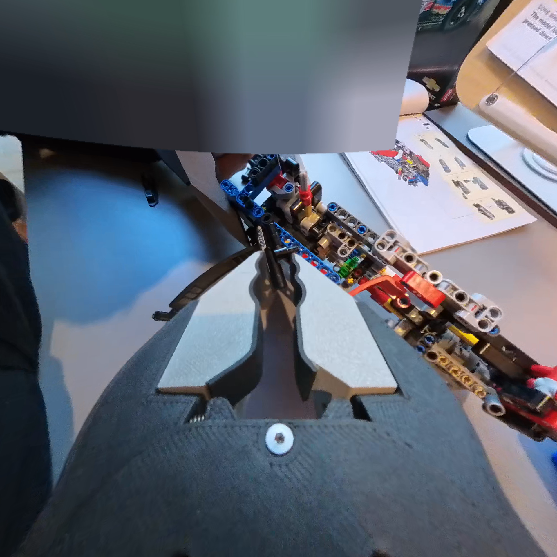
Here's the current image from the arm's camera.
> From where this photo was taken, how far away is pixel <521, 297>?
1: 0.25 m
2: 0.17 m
1
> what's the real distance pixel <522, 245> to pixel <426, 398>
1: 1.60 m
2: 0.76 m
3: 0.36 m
3
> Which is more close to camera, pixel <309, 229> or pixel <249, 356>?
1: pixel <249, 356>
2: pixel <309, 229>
1
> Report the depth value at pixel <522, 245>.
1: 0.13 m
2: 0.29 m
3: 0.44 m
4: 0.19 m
2
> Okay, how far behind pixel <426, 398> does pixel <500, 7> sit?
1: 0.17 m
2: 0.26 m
2
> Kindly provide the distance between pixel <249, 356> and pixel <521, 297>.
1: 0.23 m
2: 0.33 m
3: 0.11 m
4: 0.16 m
2
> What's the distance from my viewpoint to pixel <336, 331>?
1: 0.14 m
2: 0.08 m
2
